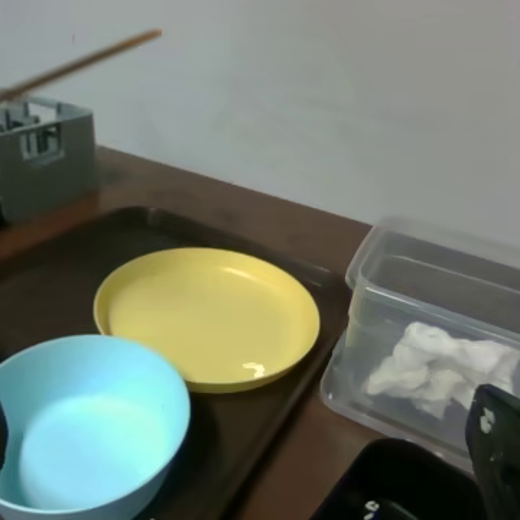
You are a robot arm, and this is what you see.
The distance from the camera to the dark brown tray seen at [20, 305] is 39.5 cm.
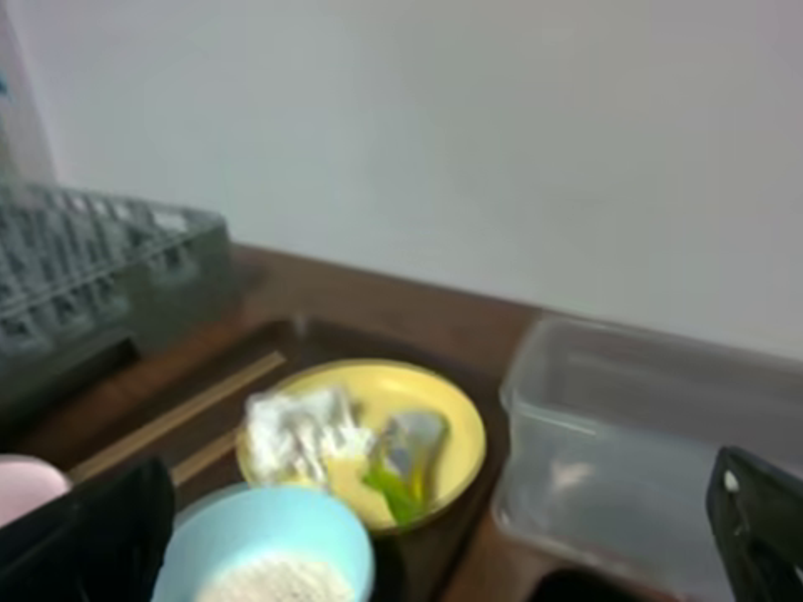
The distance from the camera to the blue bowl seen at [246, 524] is 32.8 cm.
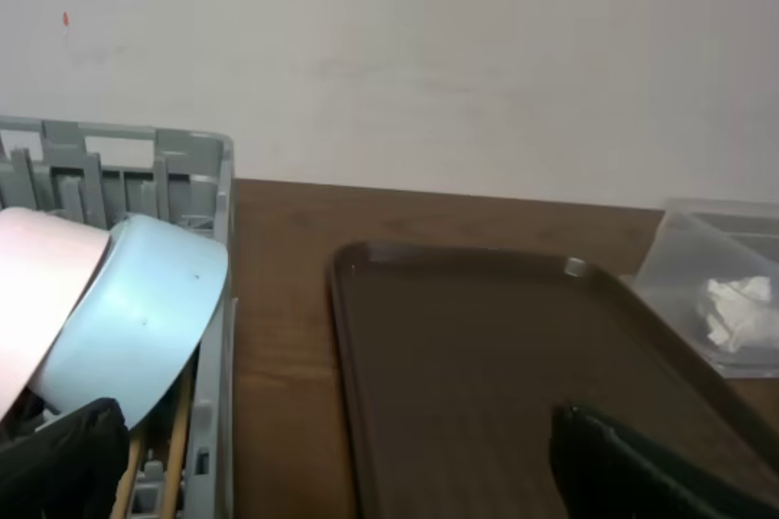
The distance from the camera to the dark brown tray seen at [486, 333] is 39.3 cm.
